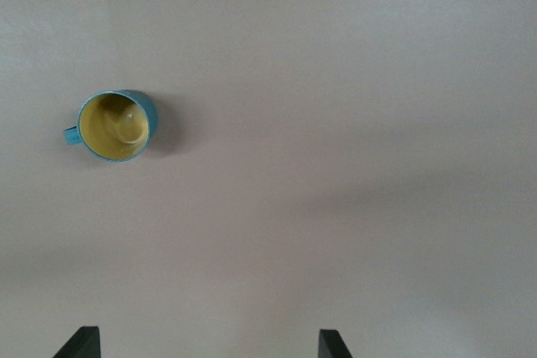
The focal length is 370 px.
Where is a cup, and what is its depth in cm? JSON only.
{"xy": [115, 127], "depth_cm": 51.8}
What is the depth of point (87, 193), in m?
0.549
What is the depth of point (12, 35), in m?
0.470
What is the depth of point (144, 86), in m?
0.502
